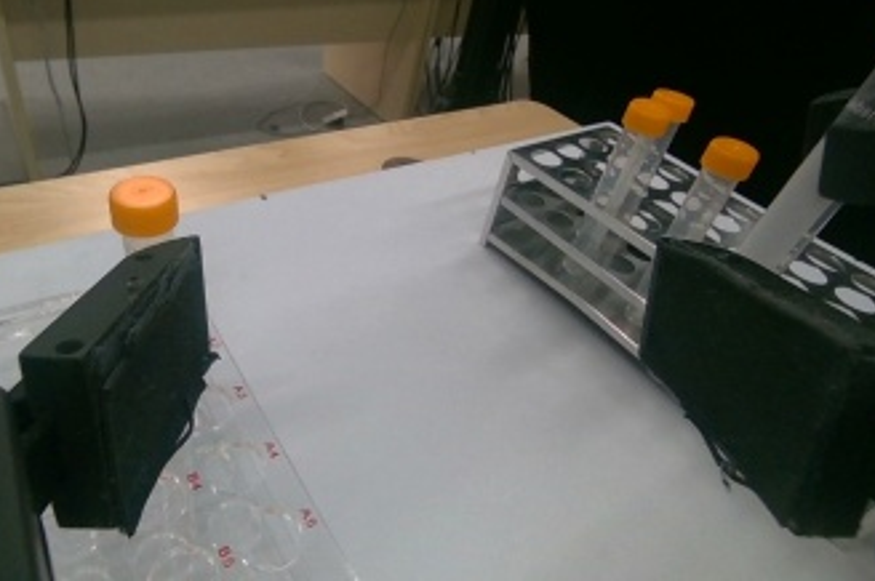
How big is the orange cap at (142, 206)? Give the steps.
Actual size ≈ 2.0 cm
Edge pixels: (110, 206), (177, 206)
Apparent size = 177 − 110 = 67 px
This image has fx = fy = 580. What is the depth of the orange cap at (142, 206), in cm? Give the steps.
Distance = focal length × actual size ÷ apparent size = 580 × 2.0 ÷ 67 = 17.3 cm
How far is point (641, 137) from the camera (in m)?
0.29
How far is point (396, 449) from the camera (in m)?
0.27
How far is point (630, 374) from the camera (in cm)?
32.3
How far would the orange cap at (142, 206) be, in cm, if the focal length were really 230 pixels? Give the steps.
Distance = focal length × actual size ÷ apparent size = 230 × 2.0 ÷ 67 = 6.9 cm
